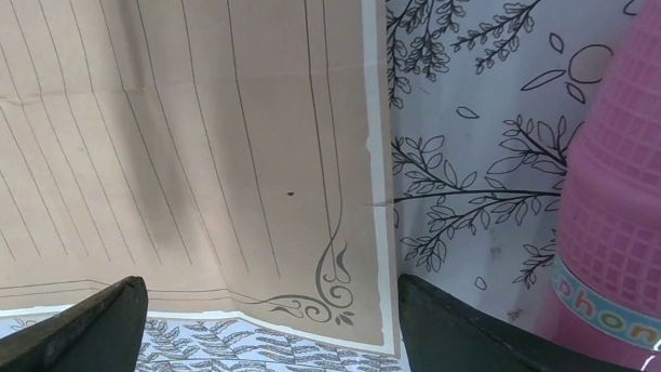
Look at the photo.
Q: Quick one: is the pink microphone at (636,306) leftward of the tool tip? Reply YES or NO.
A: NO.
